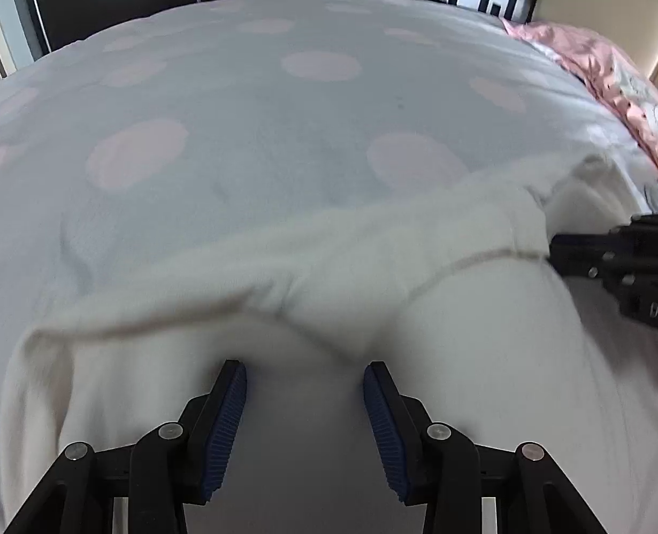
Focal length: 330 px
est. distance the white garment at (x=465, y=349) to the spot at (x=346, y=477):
72 mm
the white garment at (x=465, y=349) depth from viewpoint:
131 mm
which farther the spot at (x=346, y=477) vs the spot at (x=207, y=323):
the spot at (x=207, y=323)
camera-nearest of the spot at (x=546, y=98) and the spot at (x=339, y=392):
the spot at (x=339, y=392)
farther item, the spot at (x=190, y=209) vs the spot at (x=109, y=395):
the spot at (x=190, y=209)
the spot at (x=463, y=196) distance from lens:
176 mm
